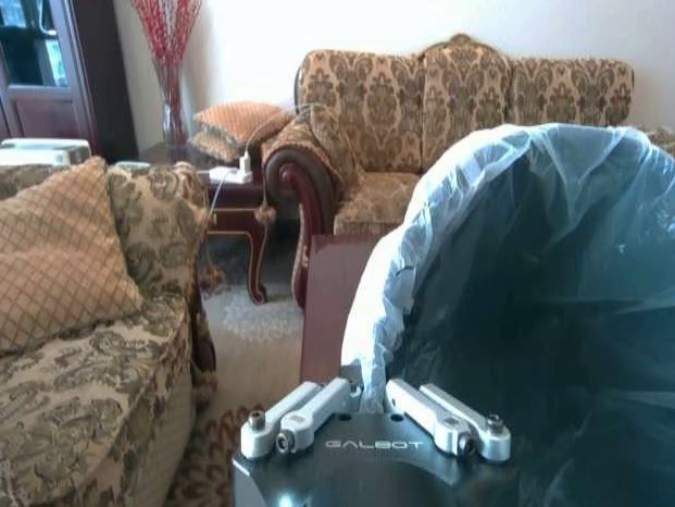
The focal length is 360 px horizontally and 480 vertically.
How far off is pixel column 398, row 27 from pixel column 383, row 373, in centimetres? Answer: 235.5 cm.
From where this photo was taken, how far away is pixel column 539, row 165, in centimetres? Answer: 21.4 cm.
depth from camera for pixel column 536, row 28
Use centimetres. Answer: 220.9 cm.
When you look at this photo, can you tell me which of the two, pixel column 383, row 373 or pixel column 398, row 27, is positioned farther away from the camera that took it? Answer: Pixel column 398, row 27.
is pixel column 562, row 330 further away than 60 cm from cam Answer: No.
